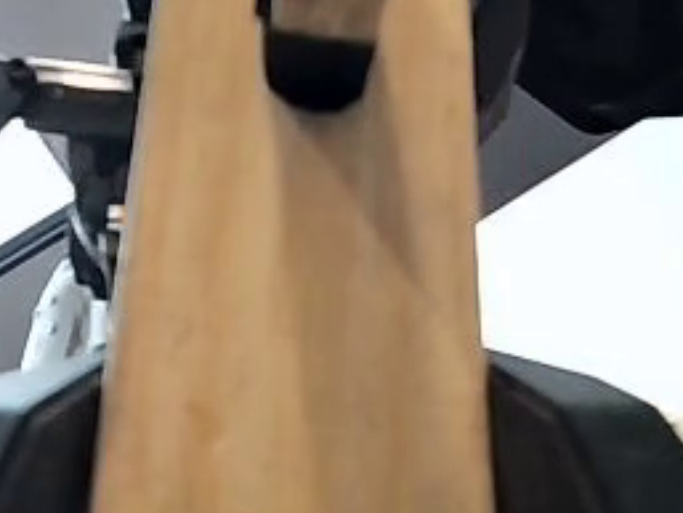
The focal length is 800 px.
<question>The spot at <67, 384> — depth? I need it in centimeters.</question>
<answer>7.7</answer>
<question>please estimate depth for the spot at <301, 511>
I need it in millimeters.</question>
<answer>75</answer>
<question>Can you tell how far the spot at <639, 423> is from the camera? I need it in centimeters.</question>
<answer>7.1</answer>
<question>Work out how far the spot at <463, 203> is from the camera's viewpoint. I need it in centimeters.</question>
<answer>9.1</answer>
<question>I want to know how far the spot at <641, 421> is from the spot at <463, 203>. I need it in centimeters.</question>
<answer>3.1</answer>
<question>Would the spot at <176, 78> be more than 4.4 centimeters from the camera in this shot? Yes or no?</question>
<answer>yes</answer>
